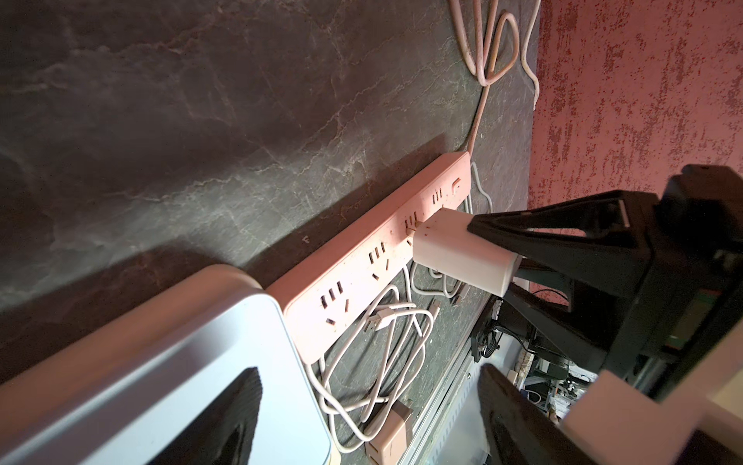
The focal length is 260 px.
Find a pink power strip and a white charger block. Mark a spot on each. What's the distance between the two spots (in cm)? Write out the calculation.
Pink power strip: pixel (331, 286), depth ≈ 15.0 cm
White charger block: pixel (452, 250), depth ≈ 15.8 cm
Gap across the image ≈ 7.5 cm
Depth gap = 15.8 - 15.0 = 0.8 cm
Straight-line distance = sqrt(gap across the image^2 + depth gap^2) = sqrt(7.5^2 + 0.8^2) = 7.5 cm
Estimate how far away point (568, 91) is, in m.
0.540
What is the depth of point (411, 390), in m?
0.313
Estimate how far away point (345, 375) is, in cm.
21.7
